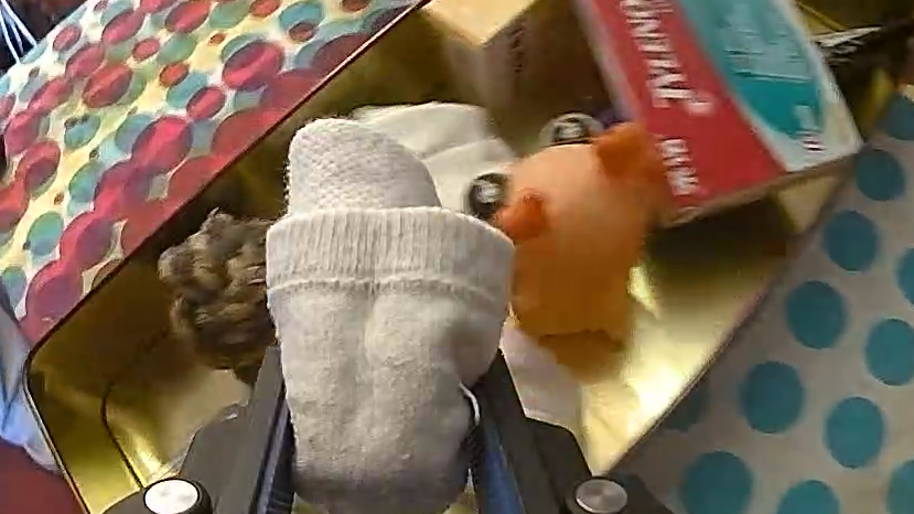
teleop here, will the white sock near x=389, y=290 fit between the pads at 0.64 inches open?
no
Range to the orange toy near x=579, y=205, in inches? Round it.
about 6 inches
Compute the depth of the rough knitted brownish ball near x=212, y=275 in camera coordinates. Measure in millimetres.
about 200 millimetres
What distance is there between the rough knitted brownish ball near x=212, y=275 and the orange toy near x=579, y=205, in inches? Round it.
about 4 inches
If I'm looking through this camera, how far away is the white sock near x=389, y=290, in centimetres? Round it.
about 10 centimetres
